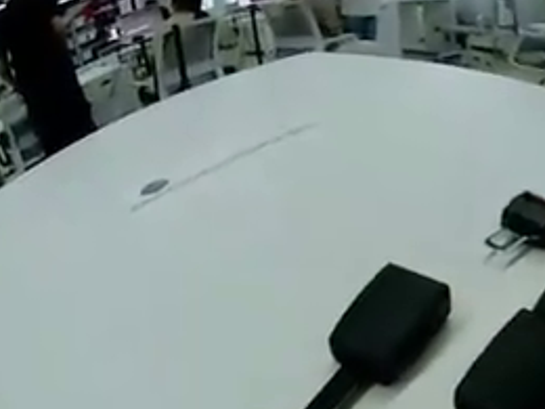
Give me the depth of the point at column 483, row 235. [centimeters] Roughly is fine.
34
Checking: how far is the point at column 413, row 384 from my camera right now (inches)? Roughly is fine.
9
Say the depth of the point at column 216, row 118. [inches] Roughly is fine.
29
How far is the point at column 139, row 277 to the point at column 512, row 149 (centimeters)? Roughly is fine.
42
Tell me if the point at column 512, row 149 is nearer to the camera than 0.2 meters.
Nope
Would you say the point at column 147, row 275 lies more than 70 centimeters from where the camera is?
Nope
